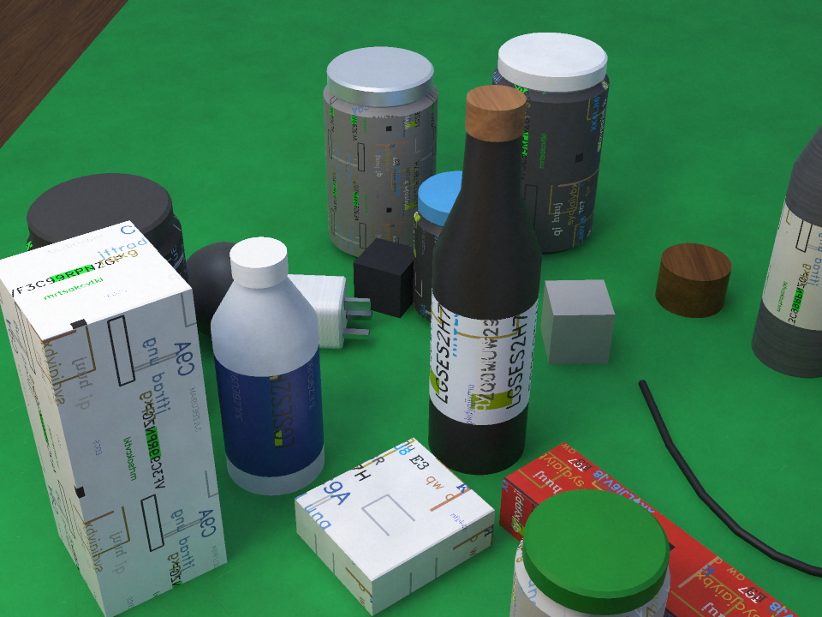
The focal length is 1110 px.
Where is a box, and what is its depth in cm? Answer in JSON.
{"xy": [117, 410], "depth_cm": 51.3}
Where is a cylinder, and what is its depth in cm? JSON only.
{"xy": [693, 280], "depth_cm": 78.1}
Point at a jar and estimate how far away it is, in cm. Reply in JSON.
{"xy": [591, 559], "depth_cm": 48.9}
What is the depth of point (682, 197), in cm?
93.8
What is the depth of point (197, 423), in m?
0.545
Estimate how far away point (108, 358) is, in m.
0.495
